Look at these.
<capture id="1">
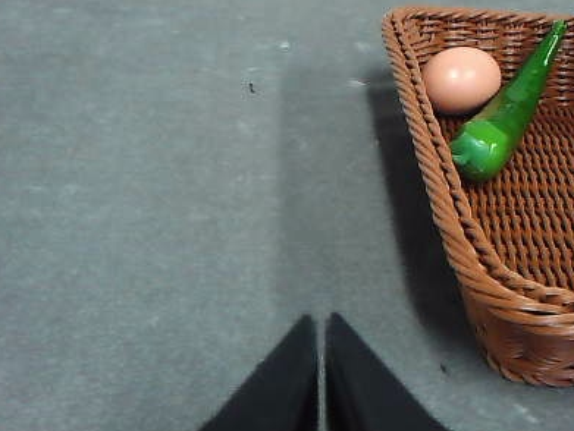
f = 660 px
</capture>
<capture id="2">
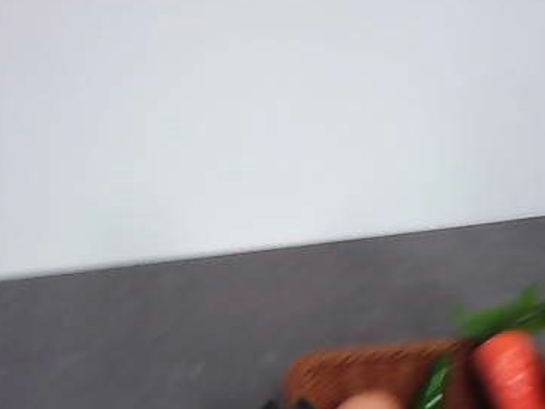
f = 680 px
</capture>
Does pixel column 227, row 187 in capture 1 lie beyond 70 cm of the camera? no
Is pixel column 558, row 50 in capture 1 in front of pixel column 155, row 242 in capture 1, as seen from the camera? no
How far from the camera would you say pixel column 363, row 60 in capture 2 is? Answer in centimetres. 74.6 cm
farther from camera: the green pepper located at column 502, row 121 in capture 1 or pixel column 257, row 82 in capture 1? pixel column 257, row 82 in capture 1
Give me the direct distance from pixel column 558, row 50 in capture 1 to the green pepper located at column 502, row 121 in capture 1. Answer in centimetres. 10.9 cm
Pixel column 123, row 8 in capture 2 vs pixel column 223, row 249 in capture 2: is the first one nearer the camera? yes
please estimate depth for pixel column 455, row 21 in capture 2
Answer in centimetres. 75.1 cm
